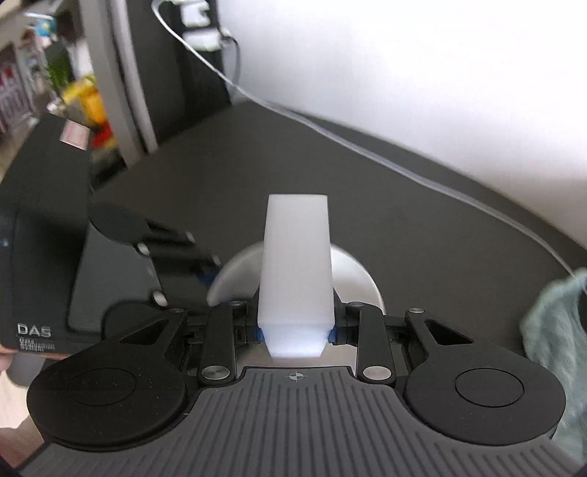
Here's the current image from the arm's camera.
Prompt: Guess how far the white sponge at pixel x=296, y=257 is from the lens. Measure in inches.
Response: 4.5

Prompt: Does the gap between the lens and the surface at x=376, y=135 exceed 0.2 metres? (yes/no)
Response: yes

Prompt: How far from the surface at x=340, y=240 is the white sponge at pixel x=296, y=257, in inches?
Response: 6.1

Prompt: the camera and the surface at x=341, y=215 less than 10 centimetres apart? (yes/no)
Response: no

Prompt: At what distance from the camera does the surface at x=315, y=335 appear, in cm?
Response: 10.3

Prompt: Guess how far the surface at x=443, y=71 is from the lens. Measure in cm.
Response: 27.3

